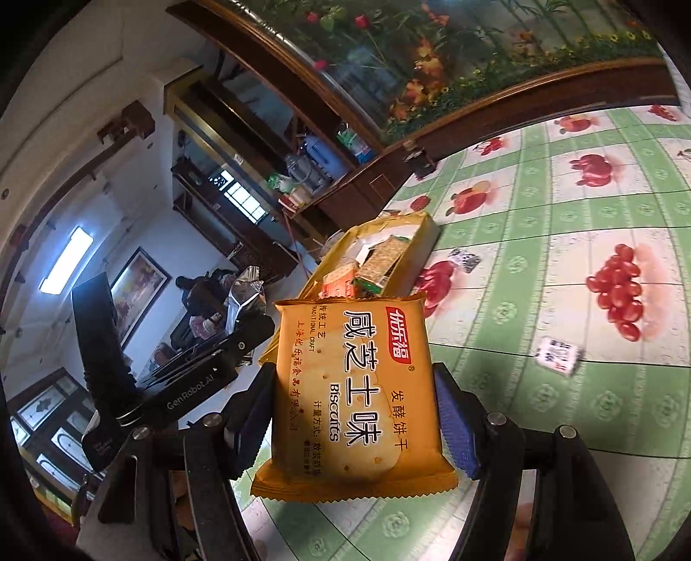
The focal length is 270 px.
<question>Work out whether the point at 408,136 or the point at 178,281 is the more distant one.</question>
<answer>It's the point at 178,281.</answer>
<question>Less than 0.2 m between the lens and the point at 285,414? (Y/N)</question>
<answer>Y</answer>
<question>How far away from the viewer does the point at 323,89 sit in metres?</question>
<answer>The point at 323,89 sits about 1.149 m away.</answer>
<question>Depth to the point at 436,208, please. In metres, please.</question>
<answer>The depth is 0.425 m.</answer>
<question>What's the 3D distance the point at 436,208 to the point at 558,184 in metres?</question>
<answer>Somewhere around 0.219 m.</answer>
